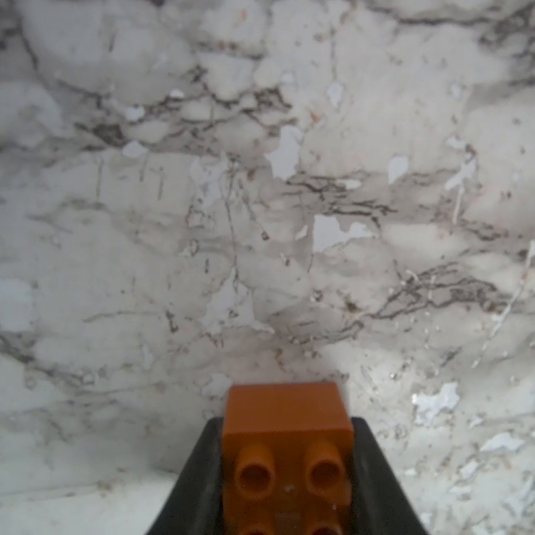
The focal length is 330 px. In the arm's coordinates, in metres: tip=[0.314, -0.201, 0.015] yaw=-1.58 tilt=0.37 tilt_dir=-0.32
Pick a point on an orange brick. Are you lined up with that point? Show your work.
Orange brick: pixel (287, 430)
Going straight down, the gripper lands at: (278, 432)
Error right in the picture ≈ 0.000 m
Error up in the picture ≈ 0.011 m
Picture right, in the arm's axes = (cos(yaw), sin(yaw)) = (cos(-1.58), sin(-1.58)) = (-0.009, -1.000)
Picture up, in the arm's axes = (-sin(yaw), cos(yaw)) = (1.000, -0.009)
Move = error right * picture right + error up * picture up = 0.000 * (-0.009, -1.000) + 0.011 * (1.000, -0.009) = (0.011, 0.000) m
Goal = tip + move = (0.314, -0.201) + (0.011, 0.000) = (0.325, -0.201) m
Distance to move = sqrt(0.011^2 + 0.000^2) = 0.011 m
Lined up (within 0.02 m)? 0.011 < 0.02, so yes
